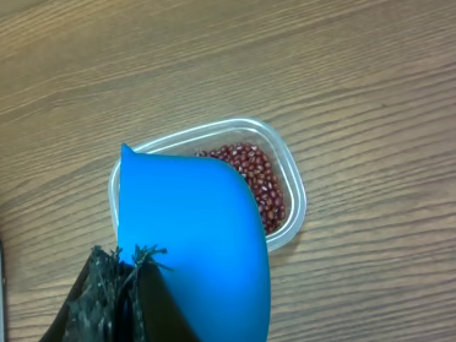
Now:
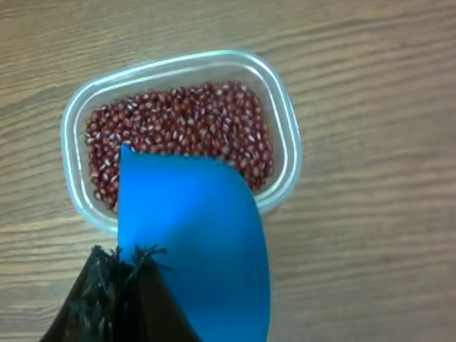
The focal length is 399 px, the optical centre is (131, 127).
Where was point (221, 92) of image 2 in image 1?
[235, 153]
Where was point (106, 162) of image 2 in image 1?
hidden
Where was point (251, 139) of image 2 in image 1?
[264, 188]
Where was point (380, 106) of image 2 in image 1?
[373, 156]
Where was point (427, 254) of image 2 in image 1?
[435, 284]
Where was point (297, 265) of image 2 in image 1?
[319, 300]
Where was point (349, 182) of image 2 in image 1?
[356, 223]
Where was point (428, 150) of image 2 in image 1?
[420, 191]
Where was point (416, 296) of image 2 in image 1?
[432, 324]
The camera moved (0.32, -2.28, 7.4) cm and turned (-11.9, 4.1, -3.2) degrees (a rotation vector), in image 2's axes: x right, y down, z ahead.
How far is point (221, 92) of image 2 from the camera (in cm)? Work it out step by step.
Match in image 1: (235, 153)
Lens distortion: small
Corrected for the turn = (235, 153) rotated by (11.9, -4.1, 3.2) degrees = (206, 75)
Parallax in y = 75 - 92 = -17 px
Pixels from centre = 75 - 127 = -52 px
Depth = (focal length * move down - pixels from centre * move ahead) / parallax = (399 * (-2.28) - (-52) * 7.4) / (-17) = (-909.72 - (-384.8)) / (-17) = -524.92 / (-17) = 30.9 cm
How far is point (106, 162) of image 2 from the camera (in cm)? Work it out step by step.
Match in image 1: hidden, so can't triangulate
Depth ≈ 29.7 cm
